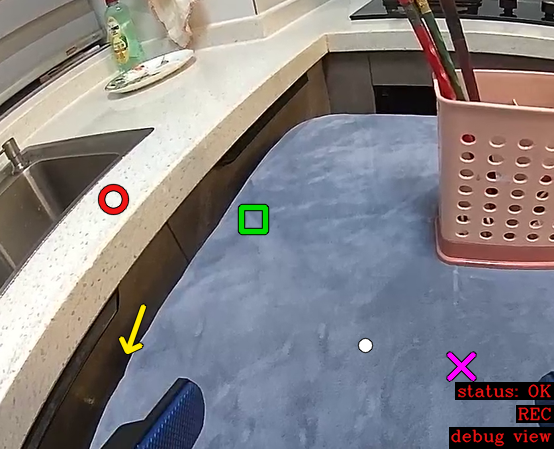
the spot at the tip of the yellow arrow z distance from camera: 383 millimetres.
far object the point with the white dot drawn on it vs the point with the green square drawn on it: The point with the green square drawn on it.
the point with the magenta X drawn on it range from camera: 240 millimetres.
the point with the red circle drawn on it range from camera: 419 millimetres.
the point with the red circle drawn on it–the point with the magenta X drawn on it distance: 372 millimetres.
